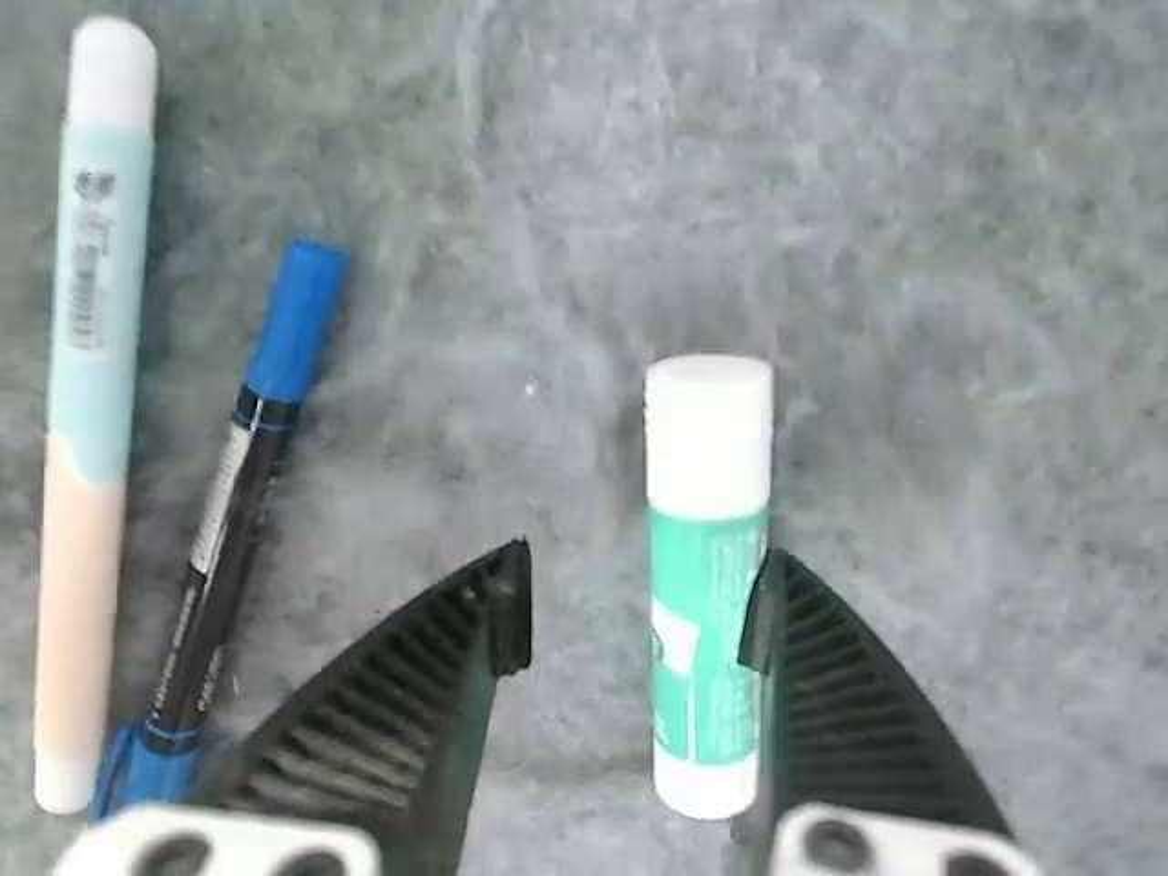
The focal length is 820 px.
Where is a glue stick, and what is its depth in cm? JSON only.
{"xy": [707, 402], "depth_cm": 12.5}
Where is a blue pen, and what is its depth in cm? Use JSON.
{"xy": [152, 758], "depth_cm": 15.3}
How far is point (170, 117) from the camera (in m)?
0.137
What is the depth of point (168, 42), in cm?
13.5
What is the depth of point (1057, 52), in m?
0.126
